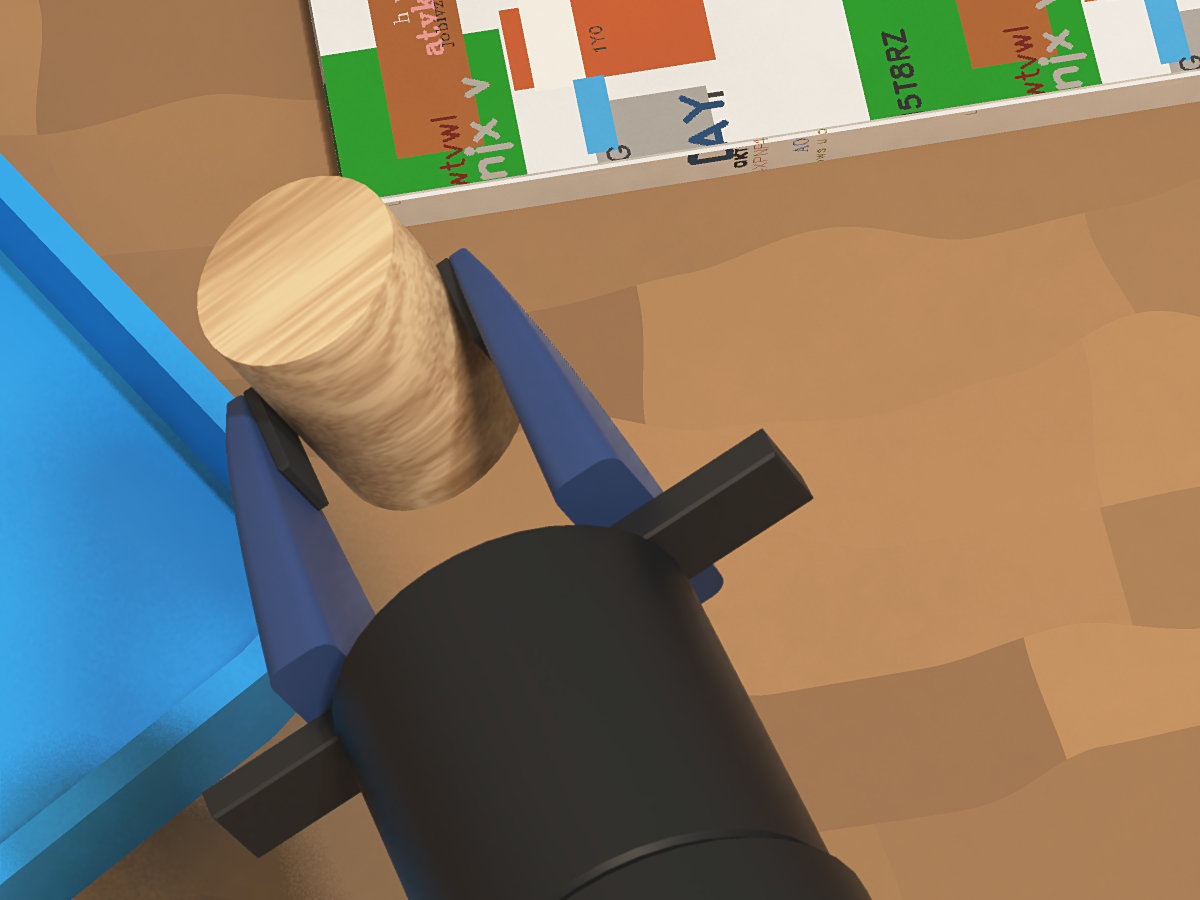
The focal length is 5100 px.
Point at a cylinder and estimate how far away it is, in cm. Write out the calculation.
Pixel: (356, 343)
Opposite edges: (243, 211), (478, 479)
Apparent size = sqrt((478 - 243)**2 + (479 - 211)**2) = 356 px
True size ~ 5.8 cm
Distance = focal length * true size / apparent size = 5100 * 5.8 / 356 = 83.1 cm
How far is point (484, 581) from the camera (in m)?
0.744
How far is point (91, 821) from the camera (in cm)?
102.7
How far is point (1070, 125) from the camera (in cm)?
113.1
